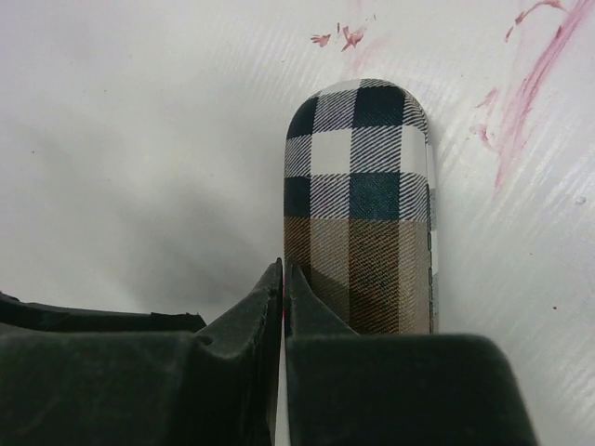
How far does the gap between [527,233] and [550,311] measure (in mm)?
32

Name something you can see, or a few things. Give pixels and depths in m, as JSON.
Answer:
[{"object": "plaid case", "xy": [363, 214], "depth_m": 0.134}]

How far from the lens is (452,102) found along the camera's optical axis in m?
0.15

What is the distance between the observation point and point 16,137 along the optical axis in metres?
0.28

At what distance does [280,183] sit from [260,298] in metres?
0.09

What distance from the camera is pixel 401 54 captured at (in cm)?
15.9

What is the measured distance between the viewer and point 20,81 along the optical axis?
27.7cm

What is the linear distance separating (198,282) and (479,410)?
201mm

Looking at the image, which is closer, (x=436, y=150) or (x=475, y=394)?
(x=475, y=394)

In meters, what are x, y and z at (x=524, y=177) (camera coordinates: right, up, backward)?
(0.089, 0.019, -0.143)

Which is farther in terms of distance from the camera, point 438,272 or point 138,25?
point 138,25

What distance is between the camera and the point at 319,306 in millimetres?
99

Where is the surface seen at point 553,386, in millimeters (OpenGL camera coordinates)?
(101, -65, -143)

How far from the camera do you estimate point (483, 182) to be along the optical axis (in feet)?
0.49

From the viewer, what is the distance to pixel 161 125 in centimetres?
22.0

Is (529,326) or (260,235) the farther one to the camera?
(260,235)

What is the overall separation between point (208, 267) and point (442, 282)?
12.6 cm

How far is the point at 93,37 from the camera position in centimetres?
24.0
